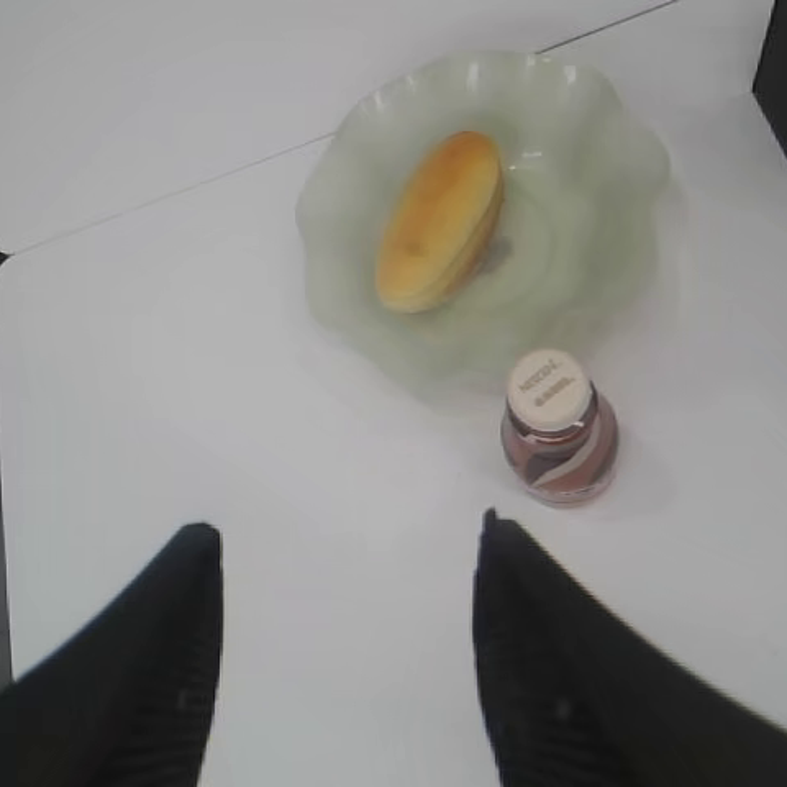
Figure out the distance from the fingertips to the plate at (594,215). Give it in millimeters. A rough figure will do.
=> Approx. 427 millimetres.
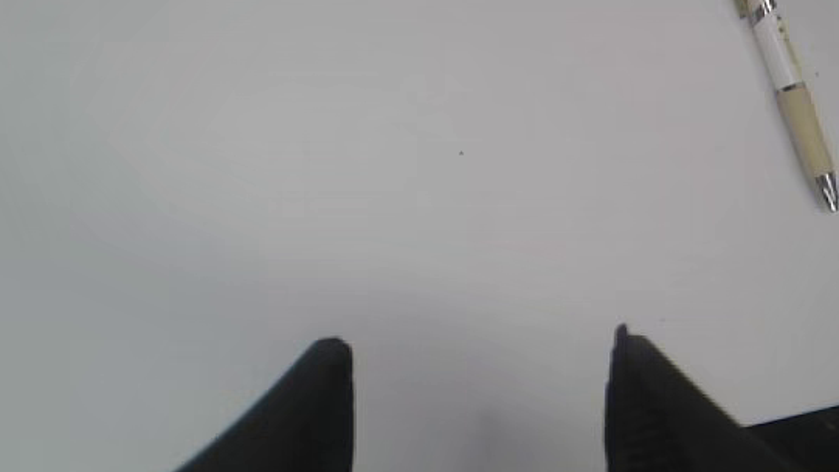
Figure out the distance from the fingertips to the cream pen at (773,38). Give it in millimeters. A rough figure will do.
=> Approx. 255 millimetres.
